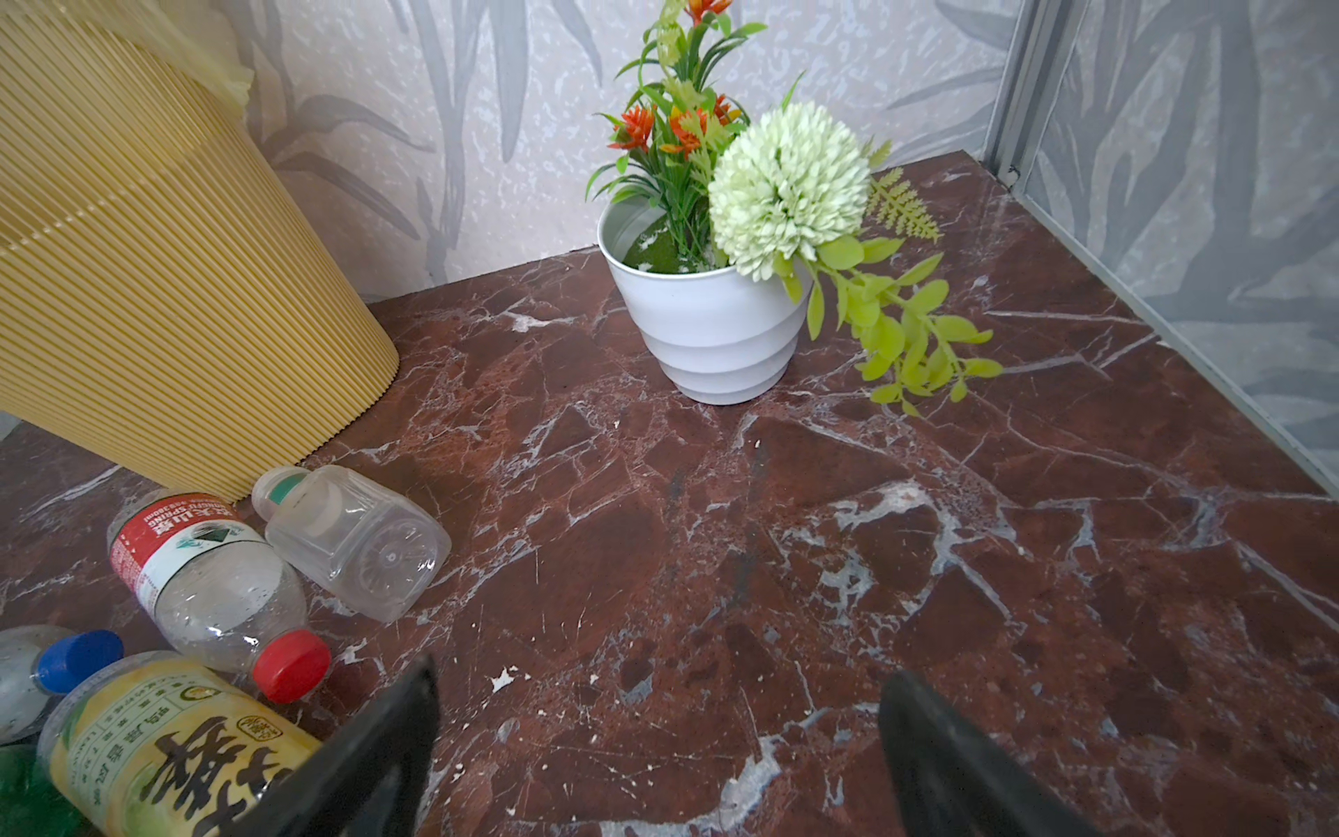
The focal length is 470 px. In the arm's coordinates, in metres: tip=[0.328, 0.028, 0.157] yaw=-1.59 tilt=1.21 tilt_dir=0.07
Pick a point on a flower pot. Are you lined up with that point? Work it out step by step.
Flower pot: pixel (710, 342)
Where the gripper would land if lowered vertically: (730, 786)
Error right in the image ≈ 0.018 m, after correcting for the viewing angle (in raw pixels, the point is left of the landing spot)
Error up in the image ≈ 0.183 m
Image right, in the arm's axes = (cos(yaw), sin(yaw)) = (cos(-1.59), sin(-1.59)) = (-0.019, -1.000)
Image up, in the arm's axes = (-sin(yaw), cos(yaw)) = (1.000, -0.019)
Move = error right × image right + error up × image up = 0.018 × (-0.019, -1.000) + 0.183 × (1.000, -0.019) = (0.183, -0.021) m
Target = tip + move = (0.328, 0.028) + (0.183, -0.021) = (0.511, 0.007) m
Length of the move = √(0.183² + (-0.021)²) = 0.184 m
Lined up (within 0.02 m)? 0.184 ≥ 0.02, so no
